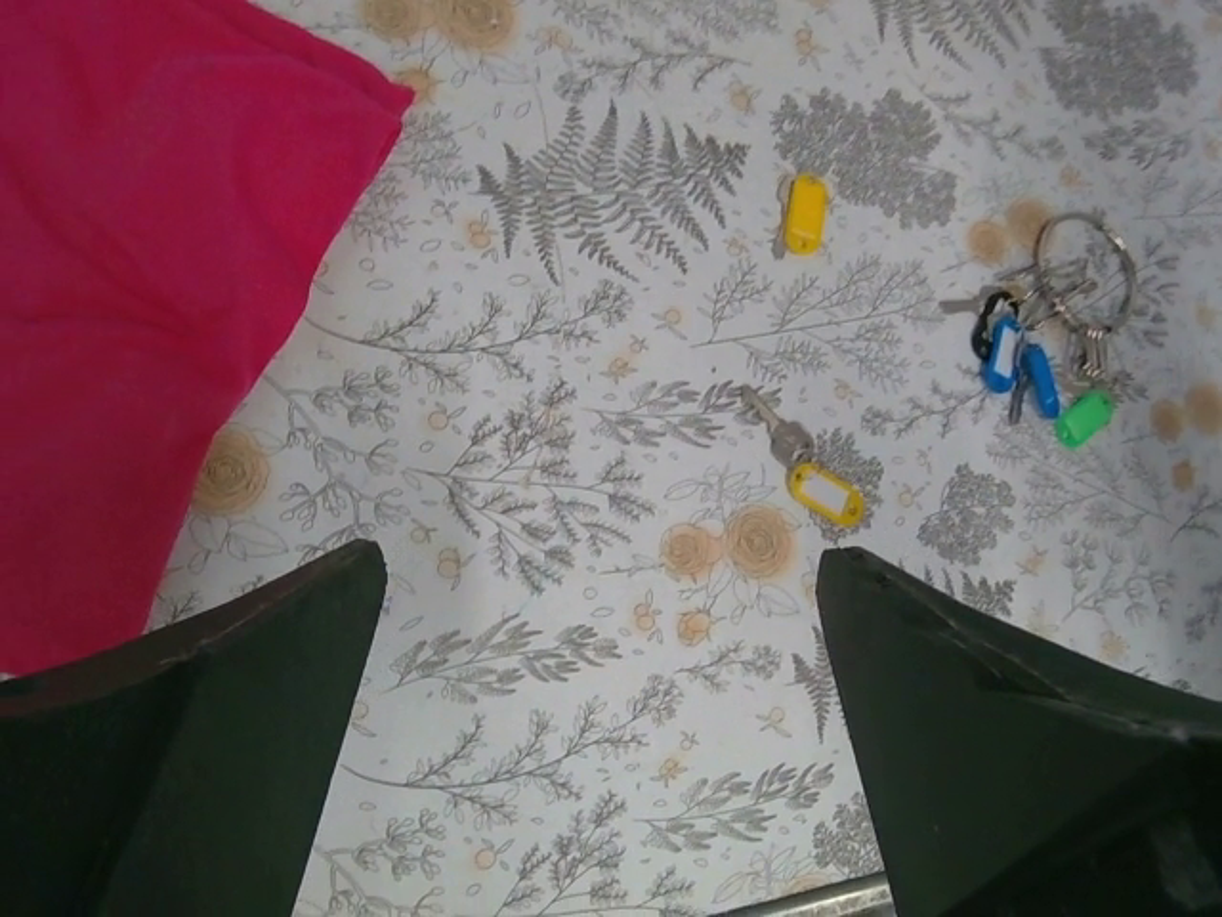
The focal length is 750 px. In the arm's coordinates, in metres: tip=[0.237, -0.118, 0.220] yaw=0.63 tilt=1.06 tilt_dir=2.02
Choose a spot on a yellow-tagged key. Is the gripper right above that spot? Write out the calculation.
Yellow-tagged key: at (816, 488)
Where the gripper would land: (462, 572)
Gap right in the image ≈ 0.186 m
Gap up in the image ≈ 0.046 m
Image right, in the arm's axes = (cos(yaw), sin(yaw)) = (cos(0.63), sin(0.63)) = (0.808, 0.589)
Image up, in the arm's axes = (-sin(yaw), cos(yaw)) = (-0.589, 0.808)
Move = gap right * image right + gap up * image up = 0.186 * (0.808, 0.589) + 0.046 * (-0.589, 0.808) = (0.123, 0.147) m
Target = tip + move = (0.237, -0.118) + (0.123, 0.147) = (0.360, 0.029) m
Distance to move = sqrt(0.123^2 + 0.147^2) = 0.192 m
Lined up (within 0.02 m)? 0.192 >= 0.02, so no
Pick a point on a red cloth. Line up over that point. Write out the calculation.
Red cloth: at (193, 144)
Where the gripper would land: (462, 572)
Gap right in the image ≈ -0.122 m
Gap up in the image ≈ 0.177 m
Image right, in the arm's axes = (cos(yaw), sin(yaw)) = (cos(0.63), sin(0.63)) = (0.808, 0.589)
Image up, in the arm's axes = (-sin(yaw), cos(yaw)) = (-0.589, 0.808)
Move = gap right * image right + gap up * image up = -0.122 * (0.808, 0.589) + 0.177 * (-0.589, 0.808) = (-0.203, 0.071) m
Target = tip + move = (0.237, -0.118) + (-0.203, 0.071) = (0.034, -0.047) m
Distance to move = sqrt((-0.203)^2 + 0.071^2) = 0.215 m
Already lined up (within 0.02 m)? 0.215 >= 0.02, so no
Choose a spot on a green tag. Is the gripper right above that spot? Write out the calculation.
Green tag: at (1093, 411)
Where the gripper would land: (462, 572)
Gap right in the image ≈ 0.390 m
Gap up in the image ≈ 0.103 m
Image right, in the arm's axes = (cos(yaw), sin(yaw)) = (cos(0.63), sin(0.63)) = (0.808, 0.589)
Image up, in the arm's axes = (-sin(yaw), cos(yaw)) = (-0.589, 0.808)
Move = gap right * image right + gap up * image up = 0.390 * (0.808, 0.589) + 0.103 * (-0.589, 0.808) = (0.254, 0.313) m
Target = tip + move = (0.237, -0.118) + (0.254, 0.313) = (0.491, 0.195) m
Distance to move = sqrt(0.254^2 + 0.313^2) = 0.403 m
Lined up (within 0.02 m)? 0.403 >= 0.02, so no
